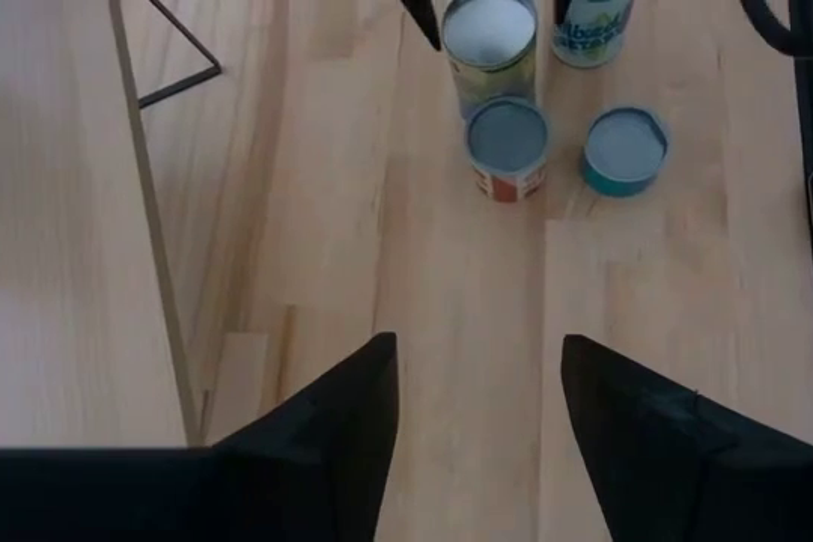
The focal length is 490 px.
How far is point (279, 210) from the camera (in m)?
0.446
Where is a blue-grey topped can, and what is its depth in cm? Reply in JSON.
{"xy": [627, 145], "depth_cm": 37.7}
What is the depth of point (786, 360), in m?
0.354
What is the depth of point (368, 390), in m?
0.076
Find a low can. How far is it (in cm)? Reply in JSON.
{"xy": [589, 35], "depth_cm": 38.9}
